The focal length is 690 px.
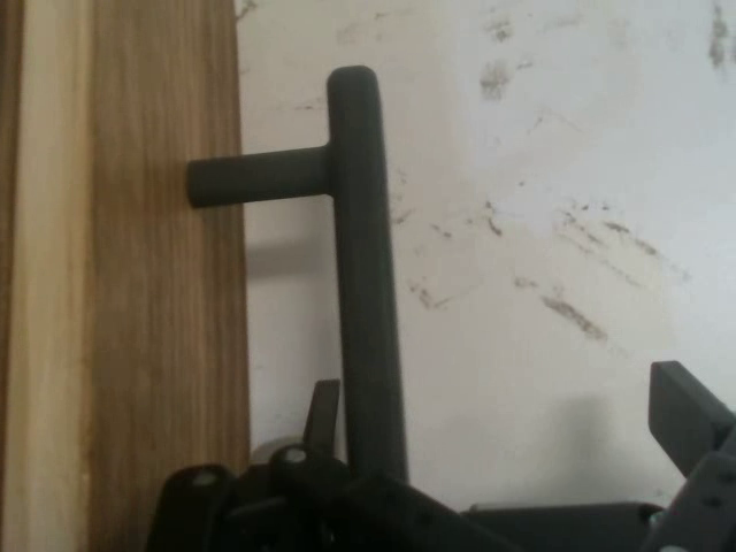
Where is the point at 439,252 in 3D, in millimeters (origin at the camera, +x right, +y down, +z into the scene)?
(26, -8, 250)

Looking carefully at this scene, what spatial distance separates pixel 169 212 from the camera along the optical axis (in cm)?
18.0

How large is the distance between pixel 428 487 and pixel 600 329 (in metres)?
0.079

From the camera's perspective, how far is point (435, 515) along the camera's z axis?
101 millimetres

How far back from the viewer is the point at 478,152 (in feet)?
0.840

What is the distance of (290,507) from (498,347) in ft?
0.437

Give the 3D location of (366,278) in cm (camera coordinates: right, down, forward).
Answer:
(-0.1, 0.1, 17.9)

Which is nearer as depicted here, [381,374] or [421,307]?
[381,374]

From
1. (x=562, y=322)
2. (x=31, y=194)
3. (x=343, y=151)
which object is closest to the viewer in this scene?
(x=31, y=194)

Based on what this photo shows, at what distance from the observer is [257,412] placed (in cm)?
24.6

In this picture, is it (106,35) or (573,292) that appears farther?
(573,292)

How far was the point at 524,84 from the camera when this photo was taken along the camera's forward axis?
0.259 metres

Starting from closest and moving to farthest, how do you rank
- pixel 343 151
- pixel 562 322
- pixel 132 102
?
pixel 132 102, pixel 343 151, pixel 562 322

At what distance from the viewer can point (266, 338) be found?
0.828 feet

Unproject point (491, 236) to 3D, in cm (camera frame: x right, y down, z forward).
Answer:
(4.4, -1.4, 24.9)

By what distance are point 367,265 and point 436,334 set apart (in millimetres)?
73

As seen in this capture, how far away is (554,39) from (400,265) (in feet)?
0.336

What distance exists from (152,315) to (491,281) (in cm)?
12.5

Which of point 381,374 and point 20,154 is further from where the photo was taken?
point 381,374

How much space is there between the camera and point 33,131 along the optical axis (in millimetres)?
142

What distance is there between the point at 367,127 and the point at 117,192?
6.9 centimetres

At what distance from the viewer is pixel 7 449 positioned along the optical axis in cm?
13.0

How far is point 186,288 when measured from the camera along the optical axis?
0.187 metres
